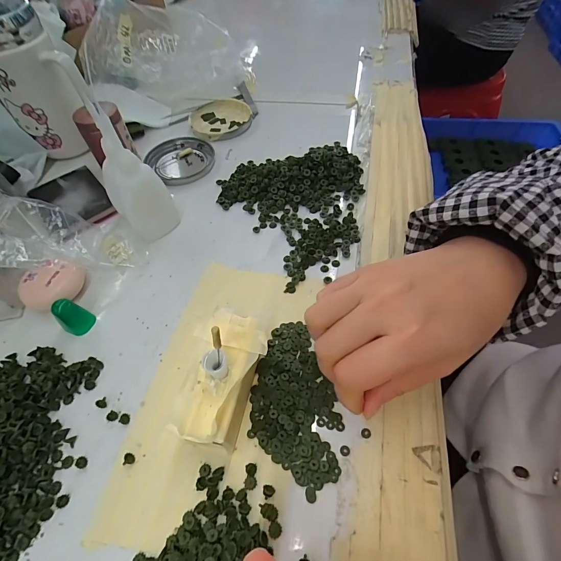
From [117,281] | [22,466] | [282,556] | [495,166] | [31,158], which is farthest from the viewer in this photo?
[495,166]

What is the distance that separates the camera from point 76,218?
0.978 ft

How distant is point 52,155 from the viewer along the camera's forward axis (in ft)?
1.291

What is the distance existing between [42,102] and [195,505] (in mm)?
411

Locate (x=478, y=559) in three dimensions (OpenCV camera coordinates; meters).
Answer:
(0.161, 0.226, 0.268)

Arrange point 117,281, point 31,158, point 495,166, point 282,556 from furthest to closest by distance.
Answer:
1. point 495,166
2. point 31,158
3. point 117,281
4. point 282,556

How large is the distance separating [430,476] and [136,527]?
0.562 feet

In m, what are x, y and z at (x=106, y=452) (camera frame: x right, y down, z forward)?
(-0.111, 0.110, 0.211)

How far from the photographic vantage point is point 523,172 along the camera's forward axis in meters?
0.274

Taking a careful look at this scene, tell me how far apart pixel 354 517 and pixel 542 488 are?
0.500ft

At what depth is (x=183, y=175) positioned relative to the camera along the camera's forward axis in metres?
0.369

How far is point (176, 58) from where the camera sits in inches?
18.02

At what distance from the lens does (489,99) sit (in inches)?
44.36

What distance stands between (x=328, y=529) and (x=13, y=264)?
275 millimetres

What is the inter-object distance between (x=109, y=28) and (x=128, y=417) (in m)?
0.469

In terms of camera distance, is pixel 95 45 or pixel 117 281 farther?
pixel 95 45

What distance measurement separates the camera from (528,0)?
2.938 ft

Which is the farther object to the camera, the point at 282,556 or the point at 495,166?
the point at 495,166

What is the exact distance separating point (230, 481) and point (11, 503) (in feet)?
0.415

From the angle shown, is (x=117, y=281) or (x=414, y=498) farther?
(x=117, y=281)

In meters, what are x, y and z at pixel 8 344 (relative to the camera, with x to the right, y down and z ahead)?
(-0.214, 0.050, 0.260)

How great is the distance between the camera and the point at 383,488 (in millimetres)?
192

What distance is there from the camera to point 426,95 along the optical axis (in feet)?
3.462
